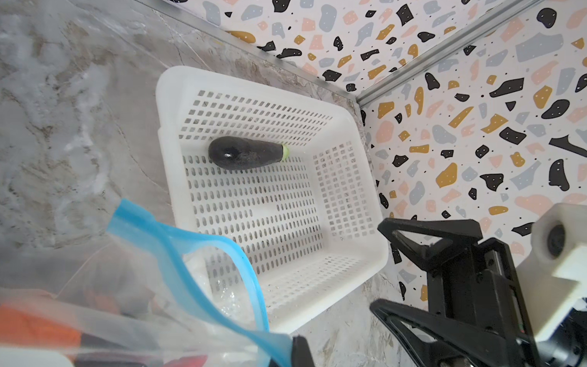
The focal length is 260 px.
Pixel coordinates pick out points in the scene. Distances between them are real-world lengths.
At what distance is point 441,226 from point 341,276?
19.5cm

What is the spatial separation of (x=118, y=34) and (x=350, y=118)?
0.355m

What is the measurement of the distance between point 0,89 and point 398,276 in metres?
0.828

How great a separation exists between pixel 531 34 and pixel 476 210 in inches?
14.22

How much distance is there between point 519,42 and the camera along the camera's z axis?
596 mm

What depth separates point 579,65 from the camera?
54.0 cm

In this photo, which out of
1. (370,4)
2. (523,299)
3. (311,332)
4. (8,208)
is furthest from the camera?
(370,4)

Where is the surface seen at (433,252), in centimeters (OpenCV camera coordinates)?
(13.1, 6.2, 24.2)

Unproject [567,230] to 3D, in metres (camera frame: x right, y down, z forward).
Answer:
(0.154, 0.025, 0.147)

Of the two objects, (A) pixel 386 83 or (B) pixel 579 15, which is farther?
(A) pixel 386 83

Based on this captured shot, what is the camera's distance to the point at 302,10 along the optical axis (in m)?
0.495

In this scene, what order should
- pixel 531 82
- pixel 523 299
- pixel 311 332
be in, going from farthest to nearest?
pixel 531 82, pixel 311 332, pixel 523 299

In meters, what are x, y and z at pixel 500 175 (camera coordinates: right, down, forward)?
(0.475, -0.014, 0.610)

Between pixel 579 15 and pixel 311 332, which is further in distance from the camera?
pixel 579 15

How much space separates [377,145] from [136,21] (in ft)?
2.124

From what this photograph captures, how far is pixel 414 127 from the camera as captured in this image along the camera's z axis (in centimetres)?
73.1

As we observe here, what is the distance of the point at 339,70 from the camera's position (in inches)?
26.71

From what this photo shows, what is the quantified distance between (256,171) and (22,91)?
10.73 inches

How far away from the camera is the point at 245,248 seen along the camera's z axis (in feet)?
1.212

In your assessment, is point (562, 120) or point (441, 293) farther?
point (562, 120)

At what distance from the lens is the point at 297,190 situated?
0.490 metres

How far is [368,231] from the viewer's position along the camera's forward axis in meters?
0.450

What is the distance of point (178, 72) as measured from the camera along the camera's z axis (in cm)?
24.9
